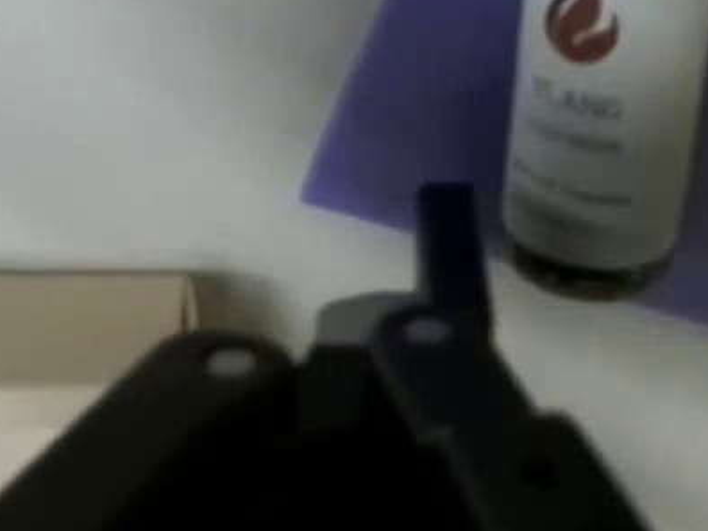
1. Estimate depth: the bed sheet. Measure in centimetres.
no bed sheet in view
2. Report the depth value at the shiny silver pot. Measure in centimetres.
not in view
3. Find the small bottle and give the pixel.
(623, 31)
